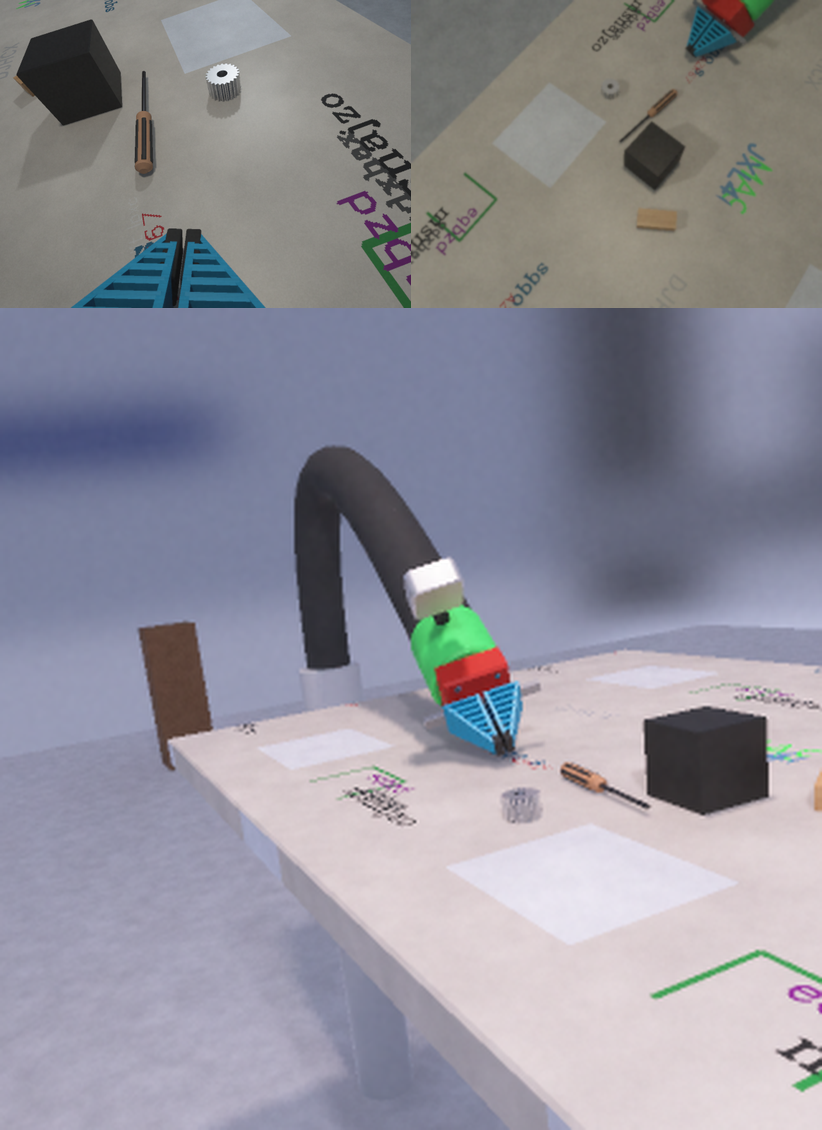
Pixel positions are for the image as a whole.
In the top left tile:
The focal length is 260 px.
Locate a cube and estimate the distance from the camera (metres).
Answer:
[72,72], 0.176 metres

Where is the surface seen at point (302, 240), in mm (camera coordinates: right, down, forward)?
(46, 41, 121)

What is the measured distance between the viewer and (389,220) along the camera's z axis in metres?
0.119

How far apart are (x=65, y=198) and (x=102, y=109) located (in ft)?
0.250

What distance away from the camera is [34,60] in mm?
174

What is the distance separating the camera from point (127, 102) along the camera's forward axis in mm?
210

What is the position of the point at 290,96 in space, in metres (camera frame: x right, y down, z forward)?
(0.060, -0.040, 0.178)

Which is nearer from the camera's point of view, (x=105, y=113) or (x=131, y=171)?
(x=131, y=171)

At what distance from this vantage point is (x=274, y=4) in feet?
0.854

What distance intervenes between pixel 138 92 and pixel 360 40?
182 millimetres

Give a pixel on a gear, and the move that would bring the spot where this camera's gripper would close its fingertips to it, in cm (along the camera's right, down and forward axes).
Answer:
(225, 84), offset (2.3, -8.7, 6.0)

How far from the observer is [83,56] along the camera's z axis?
0.169 m

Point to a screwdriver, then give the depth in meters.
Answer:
[143, 135], 0.167 meters

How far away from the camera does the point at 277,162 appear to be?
149 mm

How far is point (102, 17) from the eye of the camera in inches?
12.77

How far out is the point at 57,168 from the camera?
0.591 ft

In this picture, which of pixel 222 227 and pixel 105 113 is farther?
pixel 105 113

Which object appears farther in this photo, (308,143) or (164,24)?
(164,24)

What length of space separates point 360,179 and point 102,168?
155 mm

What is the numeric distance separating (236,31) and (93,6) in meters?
0.233
